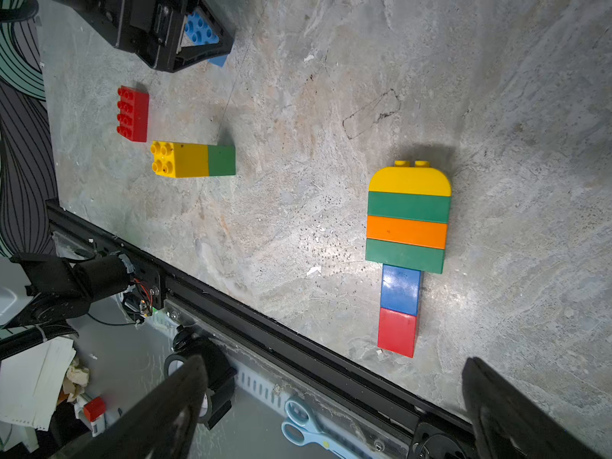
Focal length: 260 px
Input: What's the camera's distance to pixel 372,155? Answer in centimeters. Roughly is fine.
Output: 24 cm
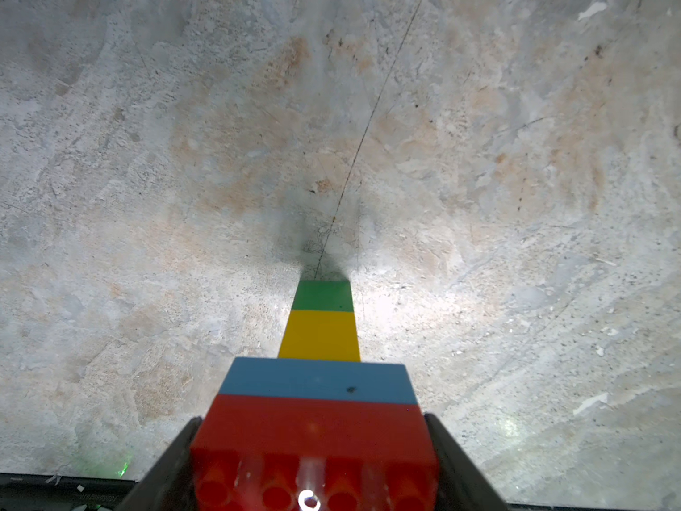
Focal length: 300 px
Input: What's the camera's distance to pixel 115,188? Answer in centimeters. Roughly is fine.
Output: 17 cm
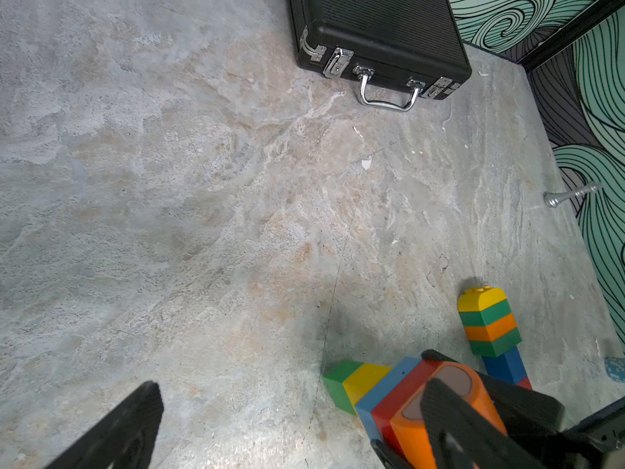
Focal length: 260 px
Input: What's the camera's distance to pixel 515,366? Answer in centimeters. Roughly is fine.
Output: 37 cm
